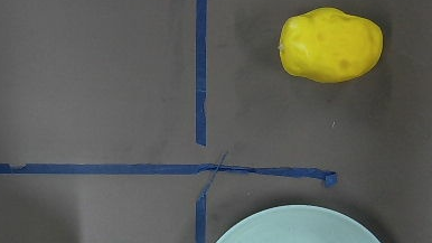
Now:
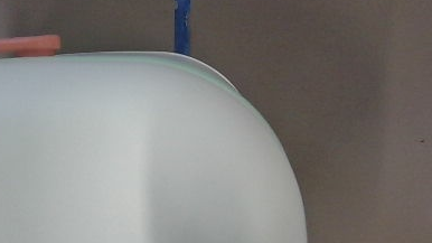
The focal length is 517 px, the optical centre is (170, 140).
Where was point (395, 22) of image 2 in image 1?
[83, 205]
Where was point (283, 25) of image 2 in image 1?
[17, 205]
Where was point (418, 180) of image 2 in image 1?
out of view
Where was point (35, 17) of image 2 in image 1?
out of view
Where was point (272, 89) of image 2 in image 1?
out of view
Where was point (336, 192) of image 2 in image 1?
out of view
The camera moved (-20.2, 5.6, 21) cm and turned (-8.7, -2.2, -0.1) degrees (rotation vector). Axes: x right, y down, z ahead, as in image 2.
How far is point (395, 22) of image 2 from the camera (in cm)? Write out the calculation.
Same point in image 1: (83, 205)
Lens distortion: small
Without the rotation = (83, 205) rotated by (8.7, 2.2, 0.1) degrees = (104, 126)
Disparity in x = 104 - 395 = -291 px
Pixels from centre = 104 - 170 = -66 px
Depth = (focal length · move right - pixels from centre · move ahead) / disparity = (517 · (-20.2) - (-66) · 21) / (-291) = (-10443.4 - (-1386)) / (-291) = -9057.4 / (-291) = 31.1 cm
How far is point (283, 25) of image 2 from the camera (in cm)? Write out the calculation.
Same point in image 1: (17, 205)
Lens distortion: small
Without the rotation = (17, 205) rotated by (8.7, 2.2, 0.1) degrees = (39, 126)
Disparity in x = 39 - 283 = -244 px
Pixels from centre = 39 - 170 = -131 px
Depth = (focal length · move right - pixels from centre · move ahead) / disparity = (517 · (-20.2) - (-131) · 21) / (-244) = (-10443.4 - (-2751)) / (-244) = -7692.4 / (-244) = 31.5 cm
